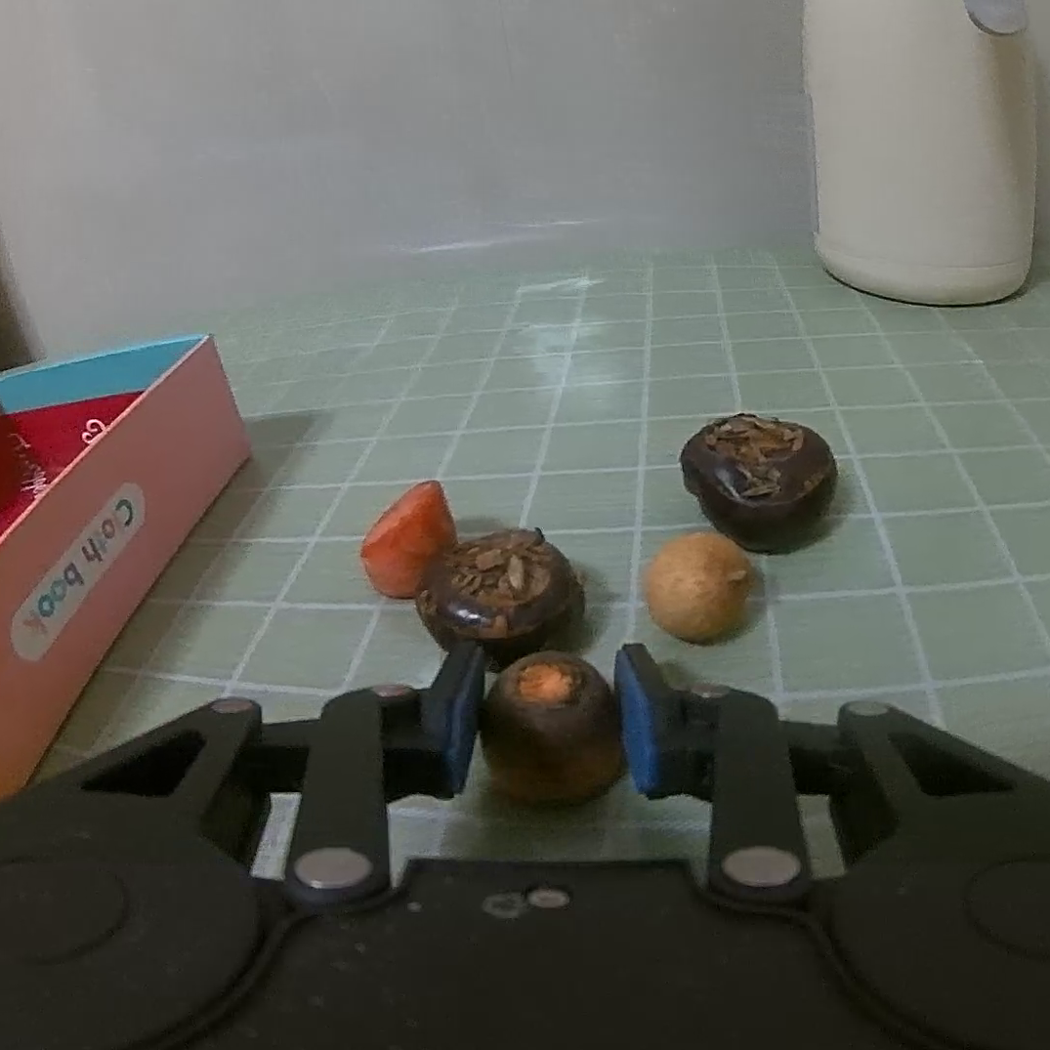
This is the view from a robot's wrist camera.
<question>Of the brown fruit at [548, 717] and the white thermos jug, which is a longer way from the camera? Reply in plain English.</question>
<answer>Of the pair the brown fruit at [548, 717] and the white thermos jug, the one farther out is the white thermos jug.</answer>
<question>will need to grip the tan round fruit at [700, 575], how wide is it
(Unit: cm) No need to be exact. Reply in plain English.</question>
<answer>The real width of the tan round fruit at [700, 575] is roughly 3 centimeters.</answer>
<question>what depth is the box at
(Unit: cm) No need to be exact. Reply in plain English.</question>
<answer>The distance between the lens and the box is 20 centimeters.</answer>
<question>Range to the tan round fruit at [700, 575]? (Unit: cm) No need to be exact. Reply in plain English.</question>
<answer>Along the camera's viewing axis, the tan round fruit at [700, 575] is 17 centimeters out.</answer>
